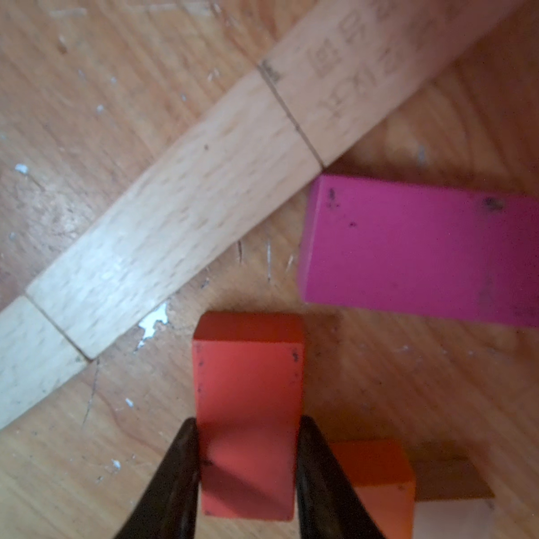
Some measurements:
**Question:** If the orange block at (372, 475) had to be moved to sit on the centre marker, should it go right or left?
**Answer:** Left

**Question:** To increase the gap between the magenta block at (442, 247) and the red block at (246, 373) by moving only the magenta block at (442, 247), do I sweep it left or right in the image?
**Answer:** Right

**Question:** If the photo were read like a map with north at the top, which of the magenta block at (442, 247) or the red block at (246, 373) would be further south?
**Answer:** The red block

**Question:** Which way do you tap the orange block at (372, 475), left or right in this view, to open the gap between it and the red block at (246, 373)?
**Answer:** Right

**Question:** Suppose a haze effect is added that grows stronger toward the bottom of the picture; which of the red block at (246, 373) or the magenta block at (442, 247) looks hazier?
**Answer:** The red block

